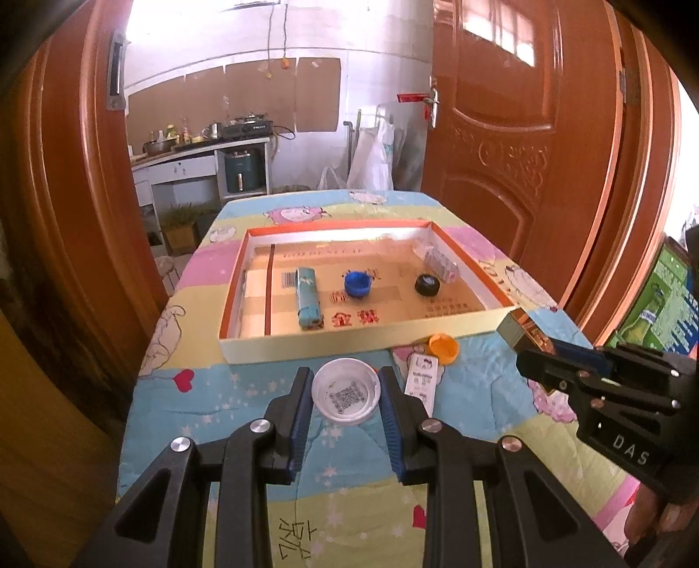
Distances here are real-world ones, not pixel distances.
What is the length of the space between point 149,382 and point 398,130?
79.24 inches

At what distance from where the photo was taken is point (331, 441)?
0.580 feet

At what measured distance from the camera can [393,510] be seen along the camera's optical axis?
0.446 ft

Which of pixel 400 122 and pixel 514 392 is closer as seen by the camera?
pixel 514 392

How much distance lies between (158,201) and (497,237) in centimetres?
197.6

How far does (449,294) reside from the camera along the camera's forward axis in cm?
31.3

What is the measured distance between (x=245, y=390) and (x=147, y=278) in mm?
183

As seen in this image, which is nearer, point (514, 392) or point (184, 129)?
point (514, 392)

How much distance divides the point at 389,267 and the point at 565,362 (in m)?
0.26

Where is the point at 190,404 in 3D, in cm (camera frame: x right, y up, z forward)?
(-13.0, -8.2, 18.4)

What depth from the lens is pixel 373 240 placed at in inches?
16.10

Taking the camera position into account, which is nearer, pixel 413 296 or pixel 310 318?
pixel 310 318

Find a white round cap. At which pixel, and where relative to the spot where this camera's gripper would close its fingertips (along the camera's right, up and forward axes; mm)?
(345, 393), offset (0, -4, -18)

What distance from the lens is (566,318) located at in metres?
0.29

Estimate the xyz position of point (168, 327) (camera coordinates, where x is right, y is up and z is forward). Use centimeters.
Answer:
(-19.6, -2.4, 24.6)

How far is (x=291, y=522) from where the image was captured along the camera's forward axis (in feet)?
0.41

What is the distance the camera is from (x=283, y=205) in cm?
55.6

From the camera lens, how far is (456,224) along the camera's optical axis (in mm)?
522
